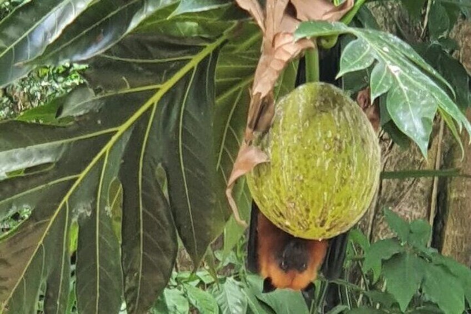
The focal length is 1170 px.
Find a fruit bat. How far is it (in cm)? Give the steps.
Pixel: (281, 255)
Endpoints: (249, 230), (315, 278)
Apparent size = sqrt((315 - 249)^2 + (278 - 230)^2) = 82 px
Real size ≈ 9.0 cm
Distance from the camera = focal length * real size / apparent size = 1170 * 9.0 / 82 = 128.4 cm
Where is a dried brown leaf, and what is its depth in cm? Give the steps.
Pixel: (241, 169)
Endpoints: (235, 220), (252, 145)
Apparent size = sqrt((252 - 235)^2 + (220 - 145)^2) = 77 px
Real size ≈ 7.4 cm
Distance from the camera = focal length * real size / apparent size = 1170 * 7.4 / 77 = 112.4 cm
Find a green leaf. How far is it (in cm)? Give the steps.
Pixel: (235, 118)
Endpoints: (225, 254), (244, 26)
Apparent size = sqrt((244 - 225)^2 + (254 - 26)^2) = 229 px
Real size ≈ 29.8 cm
Distance from the camera = focal length * real size / apparent size = 1170 * 29.8 / 229 = 152.3 cm
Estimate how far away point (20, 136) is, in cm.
137.6
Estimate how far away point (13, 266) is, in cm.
139.4
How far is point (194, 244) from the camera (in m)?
1.43
